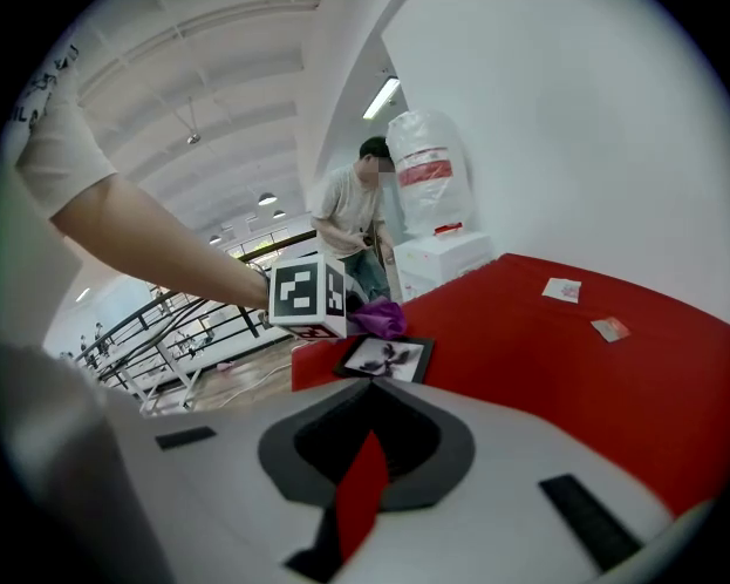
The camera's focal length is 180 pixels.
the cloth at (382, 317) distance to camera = 297 millimeters
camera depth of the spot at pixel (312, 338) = 215 millimeters
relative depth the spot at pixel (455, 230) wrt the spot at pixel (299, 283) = 410 millimeters
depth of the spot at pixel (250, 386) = 1481 millimeters
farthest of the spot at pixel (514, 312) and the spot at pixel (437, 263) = the spot at pixel (437, 263)
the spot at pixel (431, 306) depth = 413 millimeters
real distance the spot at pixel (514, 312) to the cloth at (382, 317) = 280 millimeters
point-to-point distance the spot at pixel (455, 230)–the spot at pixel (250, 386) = 2093 millimeters
